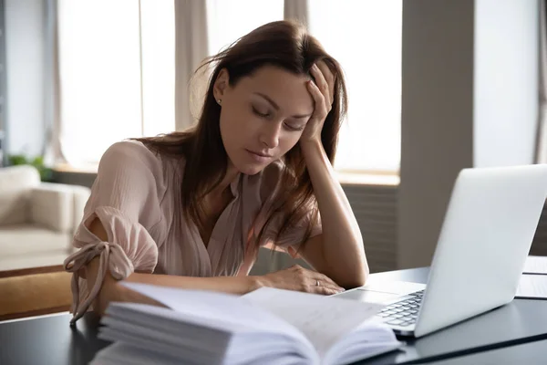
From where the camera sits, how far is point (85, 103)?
20.9 ft

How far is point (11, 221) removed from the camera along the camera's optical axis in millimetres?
4609

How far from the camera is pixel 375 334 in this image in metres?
0.89

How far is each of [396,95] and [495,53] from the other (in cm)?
79

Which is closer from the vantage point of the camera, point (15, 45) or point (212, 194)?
point (212, 194)

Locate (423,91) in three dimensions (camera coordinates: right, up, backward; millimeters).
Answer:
(628, 380, -2975)

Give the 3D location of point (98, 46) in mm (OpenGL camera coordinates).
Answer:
(-1546, 1201, -6258)

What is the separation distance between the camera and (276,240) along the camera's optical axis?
6.14ft

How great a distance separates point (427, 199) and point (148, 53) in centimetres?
317

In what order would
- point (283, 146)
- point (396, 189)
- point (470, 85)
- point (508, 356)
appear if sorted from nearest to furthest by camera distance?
point (508, 356)
point (283, 146)
point (470, 85)
point (396, 189)

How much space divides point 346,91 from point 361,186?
1.82 m

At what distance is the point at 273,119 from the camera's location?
152 centimetres

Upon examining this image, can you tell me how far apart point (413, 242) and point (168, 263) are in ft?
5.47

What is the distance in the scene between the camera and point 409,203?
10.1 feet

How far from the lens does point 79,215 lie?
14.6 feet

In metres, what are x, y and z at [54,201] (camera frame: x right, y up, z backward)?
(-1.35, -0.12, -4.38)

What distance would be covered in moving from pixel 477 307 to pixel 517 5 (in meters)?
2.14

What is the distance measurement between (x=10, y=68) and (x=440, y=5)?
5.03 metres

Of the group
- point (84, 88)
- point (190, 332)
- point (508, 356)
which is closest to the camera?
point (190, 332)

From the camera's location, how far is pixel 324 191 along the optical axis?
175 centimetres

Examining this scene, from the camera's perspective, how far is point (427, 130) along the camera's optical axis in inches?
117

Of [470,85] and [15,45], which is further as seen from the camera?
[15,45]
